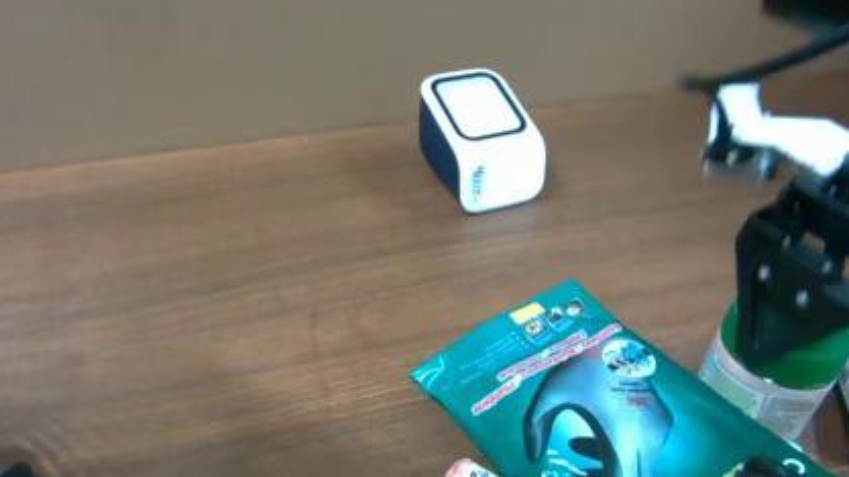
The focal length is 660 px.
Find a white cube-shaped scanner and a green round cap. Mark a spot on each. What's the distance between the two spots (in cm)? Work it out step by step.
White cube-shaped scanner: at (481, 139), depth ~ 58.4 cm
Green round cap: at (807, 369), depth ~ 36.1 cm
Difference in the image plane ~ 22.4 cm
Depth difference = 58.4 - 36.1 = 22.3 cm
Straight-line distance = sqrt(difference in the image plane**2 + depth difference**2) = sqrt(22.4**2 + 22.3**2) = 31.6 cm
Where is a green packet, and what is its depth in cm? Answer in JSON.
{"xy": [603, 431], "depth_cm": 38.6}
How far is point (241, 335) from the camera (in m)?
0.48
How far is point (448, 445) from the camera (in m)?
0.41
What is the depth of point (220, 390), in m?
0.44
